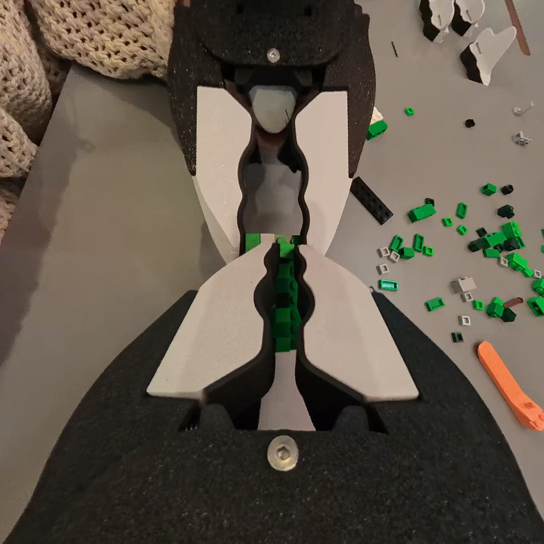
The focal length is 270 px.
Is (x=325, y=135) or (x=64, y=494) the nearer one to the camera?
(x=64, y=494)

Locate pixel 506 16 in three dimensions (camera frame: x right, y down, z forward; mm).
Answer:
(415, -450, 441)

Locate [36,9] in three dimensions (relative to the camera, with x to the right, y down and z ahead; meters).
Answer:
(-0.172, -0.195, 0.206)

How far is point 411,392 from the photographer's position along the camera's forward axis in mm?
62

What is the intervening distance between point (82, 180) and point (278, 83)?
0.154m

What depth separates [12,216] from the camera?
0.182 m

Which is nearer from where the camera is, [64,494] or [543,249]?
[64,494]

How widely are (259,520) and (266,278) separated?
0.069 meters

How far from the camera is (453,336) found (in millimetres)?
217

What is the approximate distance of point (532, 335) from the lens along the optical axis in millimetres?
234

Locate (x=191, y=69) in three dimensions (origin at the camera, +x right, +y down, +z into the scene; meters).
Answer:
(-0.036, -0.094, 0.125)

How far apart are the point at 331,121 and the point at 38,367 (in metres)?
0.210

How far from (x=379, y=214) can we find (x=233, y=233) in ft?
0.502

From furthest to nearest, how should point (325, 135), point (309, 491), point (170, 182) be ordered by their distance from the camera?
point (170, 182)
point (325, 135)
point (309, 491)

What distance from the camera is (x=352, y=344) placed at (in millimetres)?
75

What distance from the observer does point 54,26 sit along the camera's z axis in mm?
203

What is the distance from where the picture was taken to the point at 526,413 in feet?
0.660

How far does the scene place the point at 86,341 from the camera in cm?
17.2

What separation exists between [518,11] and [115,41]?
69.1 cm

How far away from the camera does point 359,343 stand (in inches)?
2.95

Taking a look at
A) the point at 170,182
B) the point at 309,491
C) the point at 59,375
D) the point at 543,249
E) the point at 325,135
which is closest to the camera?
the point at 309,491

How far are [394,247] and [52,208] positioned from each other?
25.9cm
